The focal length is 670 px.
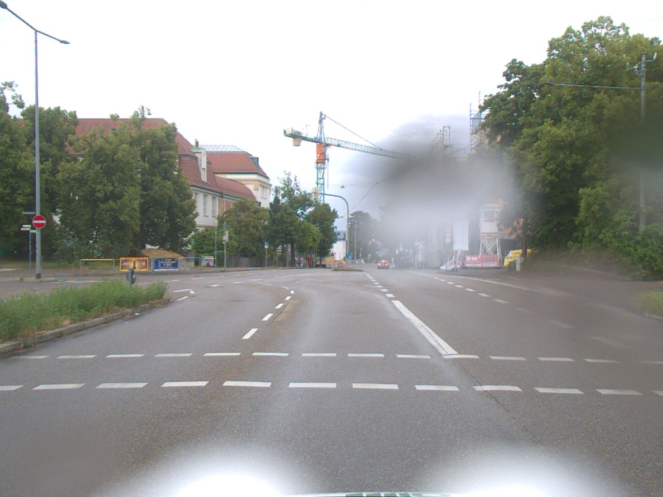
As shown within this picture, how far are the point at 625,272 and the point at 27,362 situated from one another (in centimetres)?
3044

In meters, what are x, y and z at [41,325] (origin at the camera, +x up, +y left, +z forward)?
(-1.30, 5.14, 12.16)

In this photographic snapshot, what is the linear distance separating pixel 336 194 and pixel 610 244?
2510 centimetres

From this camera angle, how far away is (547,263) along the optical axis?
4428cm

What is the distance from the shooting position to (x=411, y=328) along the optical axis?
13.1m

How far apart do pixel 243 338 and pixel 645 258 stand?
2722cm

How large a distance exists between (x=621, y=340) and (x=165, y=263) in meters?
39.5

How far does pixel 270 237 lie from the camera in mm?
77936

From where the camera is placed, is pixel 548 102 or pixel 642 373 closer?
pixel 642 373

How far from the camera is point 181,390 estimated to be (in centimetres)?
722

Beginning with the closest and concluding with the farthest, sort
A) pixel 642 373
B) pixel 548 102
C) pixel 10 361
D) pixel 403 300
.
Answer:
pixel 642 373 < pixel 10 361 < pixel 403 300 < pixel 548 102

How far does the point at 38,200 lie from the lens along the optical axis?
56.7m

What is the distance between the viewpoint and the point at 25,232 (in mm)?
53442

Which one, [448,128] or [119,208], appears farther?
[448,128]

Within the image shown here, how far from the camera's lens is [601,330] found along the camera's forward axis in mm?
13375

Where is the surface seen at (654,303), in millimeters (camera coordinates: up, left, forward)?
(-1348, -8356, 16912)

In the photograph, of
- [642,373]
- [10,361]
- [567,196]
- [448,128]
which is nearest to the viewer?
[642,373]

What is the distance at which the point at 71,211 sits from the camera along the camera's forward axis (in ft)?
193

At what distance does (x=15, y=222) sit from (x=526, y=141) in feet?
122

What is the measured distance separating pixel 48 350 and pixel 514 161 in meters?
32.5

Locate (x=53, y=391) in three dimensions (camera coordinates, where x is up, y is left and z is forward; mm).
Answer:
(-1453, 2969, 7310)

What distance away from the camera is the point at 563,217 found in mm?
39184

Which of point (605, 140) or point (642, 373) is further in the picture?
point (605, 140)
